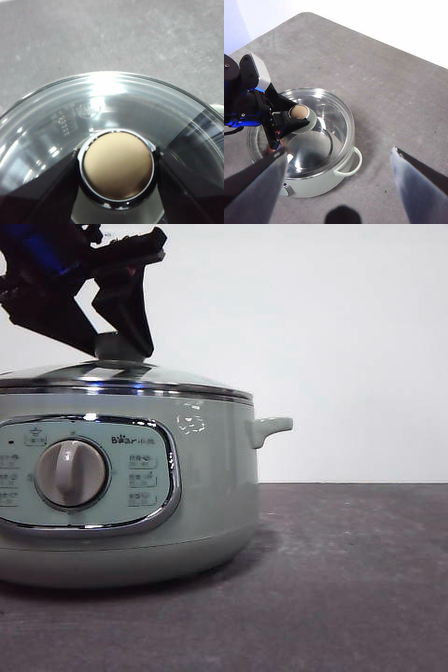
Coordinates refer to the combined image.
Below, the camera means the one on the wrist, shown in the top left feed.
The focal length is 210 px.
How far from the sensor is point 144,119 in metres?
0.229

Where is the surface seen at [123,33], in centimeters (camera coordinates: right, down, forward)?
(2.7, -17.8, 48.1)

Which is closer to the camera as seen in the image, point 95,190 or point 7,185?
point 95,190

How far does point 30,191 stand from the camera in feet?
0.269

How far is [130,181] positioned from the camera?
4.09 inches

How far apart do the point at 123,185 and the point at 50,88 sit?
0.490 feet

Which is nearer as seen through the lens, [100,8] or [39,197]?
[39,197]

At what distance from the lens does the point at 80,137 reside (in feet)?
0.759

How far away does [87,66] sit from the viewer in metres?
0.422

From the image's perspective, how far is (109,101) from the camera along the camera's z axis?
23.0 cm

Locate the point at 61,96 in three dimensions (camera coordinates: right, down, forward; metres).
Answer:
(-0.053, -0.017, 0.222)

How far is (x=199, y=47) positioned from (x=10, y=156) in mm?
423

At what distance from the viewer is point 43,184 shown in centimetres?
8.8

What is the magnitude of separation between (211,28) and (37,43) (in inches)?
15.56

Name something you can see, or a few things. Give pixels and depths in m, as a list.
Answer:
- lid [105,103]: 0.230 m

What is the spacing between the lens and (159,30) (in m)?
0.489

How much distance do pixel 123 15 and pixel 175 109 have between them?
1.263ft

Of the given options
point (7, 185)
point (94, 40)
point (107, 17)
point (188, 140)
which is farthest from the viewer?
point (107, 17)
